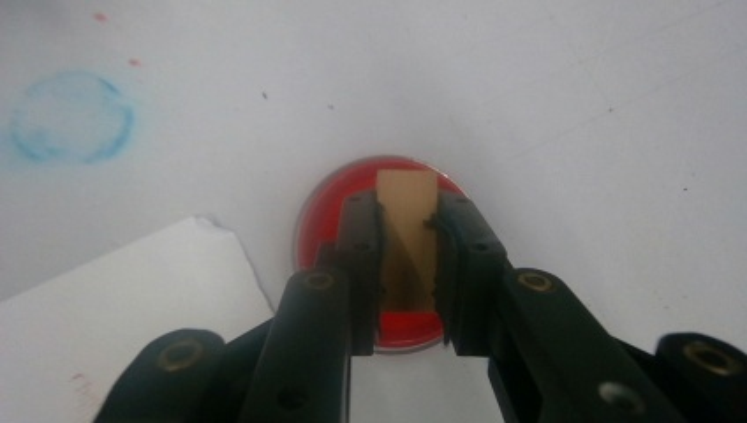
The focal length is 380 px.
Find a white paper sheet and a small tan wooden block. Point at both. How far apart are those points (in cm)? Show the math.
White paper sheet: pixel (175, 282), depth ~ 15.4 cm
Small tan wooden block: pixel (406, 187), depth ~ 9.5 cm
Difference across the image ~ 9.5 cm
Depth difference = 15.4 - 9.5 = 5.9 cm
Straight-line distance = sqrt(difference across the image**2 + depth difference**2) = sqrt(9.5**2 + 5.9**2) = 11.2 cm
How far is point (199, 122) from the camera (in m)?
0.17
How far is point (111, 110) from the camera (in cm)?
16.9
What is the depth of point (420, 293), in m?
0.09
